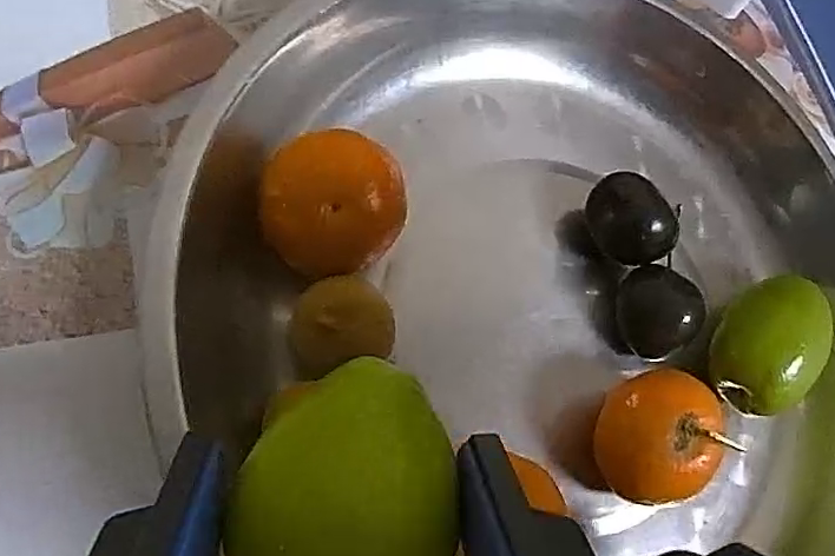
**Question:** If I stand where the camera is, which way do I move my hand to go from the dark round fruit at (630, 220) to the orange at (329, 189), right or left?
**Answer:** left

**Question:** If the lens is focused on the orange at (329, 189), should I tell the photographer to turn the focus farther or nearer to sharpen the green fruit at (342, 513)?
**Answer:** nearer

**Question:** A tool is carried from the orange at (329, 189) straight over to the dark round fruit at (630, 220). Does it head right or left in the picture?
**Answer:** right

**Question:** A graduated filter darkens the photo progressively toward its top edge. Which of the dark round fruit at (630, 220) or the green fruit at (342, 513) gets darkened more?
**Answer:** the dark round fruit

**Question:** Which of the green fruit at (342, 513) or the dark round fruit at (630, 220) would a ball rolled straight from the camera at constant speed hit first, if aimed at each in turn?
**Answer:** the green fruit

